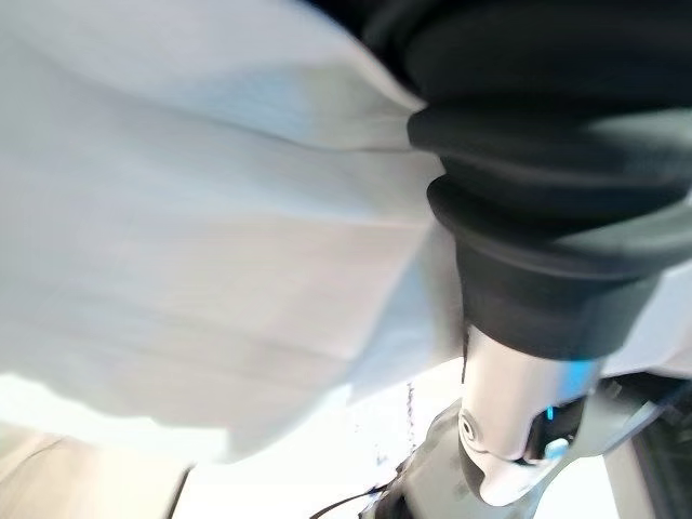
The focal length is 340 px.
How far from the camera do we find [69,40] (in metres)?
0.073

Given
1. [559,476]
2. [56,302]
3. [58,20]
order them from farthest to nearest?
1. [559,476]
2. [56,302]
3. [58,20]

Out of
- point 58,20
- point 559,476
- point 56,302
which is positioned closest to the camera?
point 58,20

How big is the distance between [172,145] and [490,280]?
0.079 metres

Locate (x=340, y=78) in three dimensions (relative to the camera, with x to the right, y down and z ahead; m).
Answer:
(-0.003, -0.043, 0.074)

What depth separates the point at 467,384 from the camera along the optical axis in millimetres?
104

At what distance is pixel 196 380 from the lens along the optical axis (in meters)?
0.110

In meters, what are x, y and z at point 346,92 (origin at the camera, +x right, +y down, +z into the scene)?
(-0.002, -0.040, 0.074)

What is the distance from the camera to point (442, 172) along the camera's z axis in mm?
84

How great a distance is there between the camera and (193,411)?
114 millimetres

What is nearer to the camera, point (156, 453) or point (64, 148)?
point (64, 148)

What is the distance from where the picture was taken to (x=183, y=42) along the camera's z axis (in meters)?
0.076

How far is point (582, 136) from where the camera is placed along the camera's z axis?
0.050 meters

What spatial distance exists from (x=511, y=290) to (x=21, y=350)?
0.438 feet

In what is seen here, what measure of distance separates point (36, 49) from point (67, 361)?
82mm

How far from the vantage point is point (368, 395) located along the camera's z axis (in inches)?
4.42

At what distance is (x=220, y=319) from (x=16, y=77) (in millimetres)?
72

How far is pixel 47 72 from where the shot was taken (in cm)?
7.5

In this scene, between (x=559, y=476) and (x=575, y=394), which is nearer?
(x=575, y=394)

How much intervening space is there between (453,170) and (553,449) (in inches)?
3.36

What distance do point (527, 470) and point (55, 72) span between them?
6.77 inches

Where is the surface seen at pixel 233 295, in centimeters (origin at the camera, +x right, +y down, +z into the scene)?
(-3.6, 0.5, 10.2)

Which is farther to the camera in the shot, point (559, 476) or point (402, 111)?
point (559, 476)
